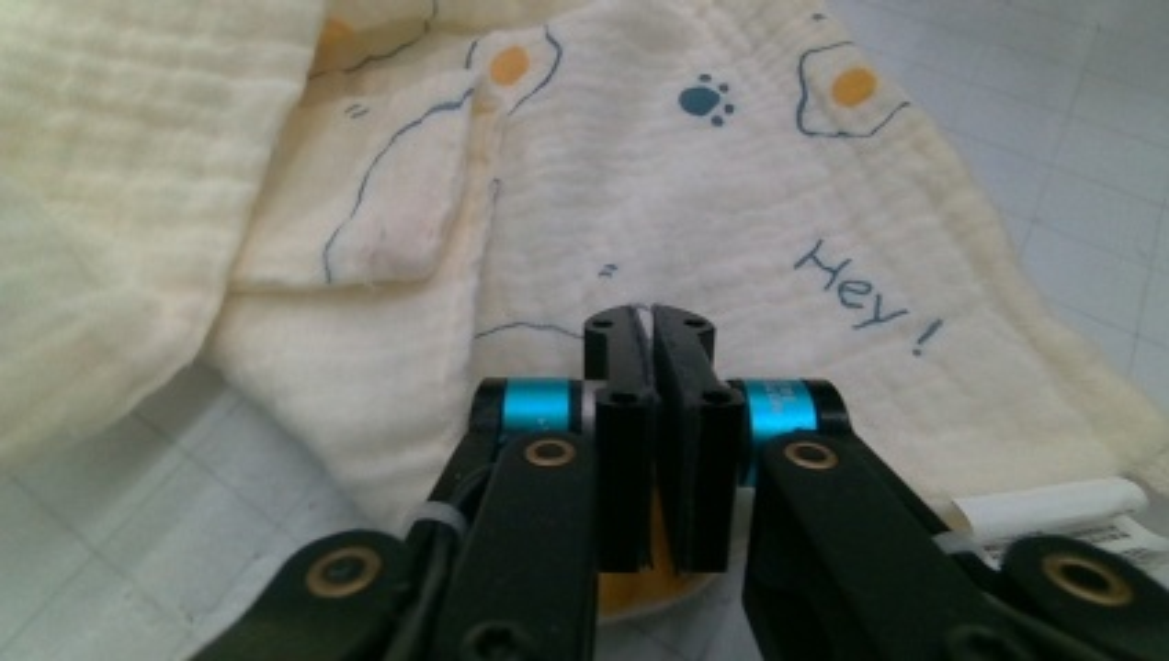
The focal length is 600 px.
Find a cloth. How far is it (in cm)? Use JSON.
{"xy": [685, 158], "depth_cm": 14.7}
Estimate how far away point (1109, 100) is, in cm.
15.5
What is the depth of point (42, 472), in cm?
11.0
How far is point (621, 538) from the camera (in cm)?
7.7
